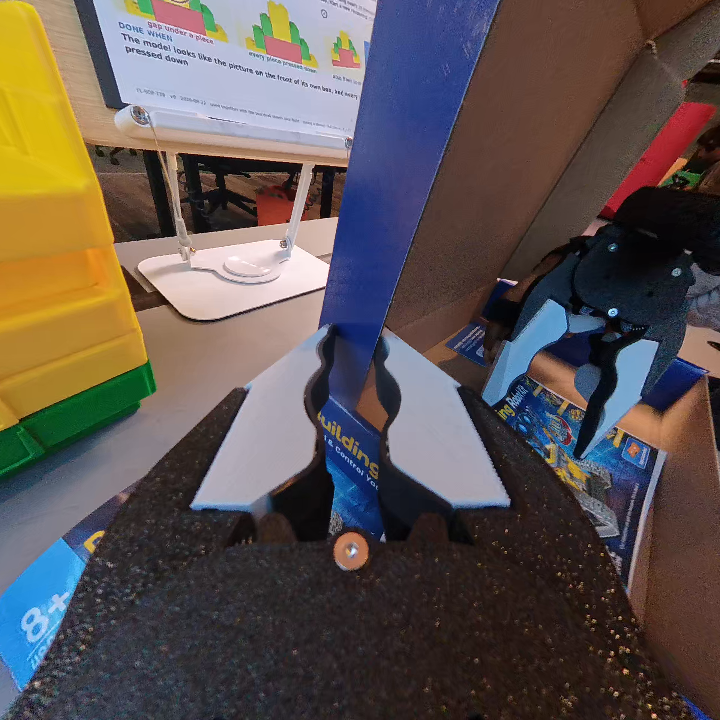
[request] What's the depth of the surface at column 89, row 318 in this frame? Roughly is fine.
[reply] ~15 cm
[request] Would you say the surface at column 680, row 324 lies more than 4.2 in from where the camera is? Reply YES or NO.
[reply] YES
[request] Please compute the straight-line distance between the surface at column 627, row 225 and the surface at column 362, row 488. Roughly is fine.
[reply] ~25 cm
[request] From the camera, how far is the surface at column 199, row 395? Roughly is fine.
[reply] ~24 cm
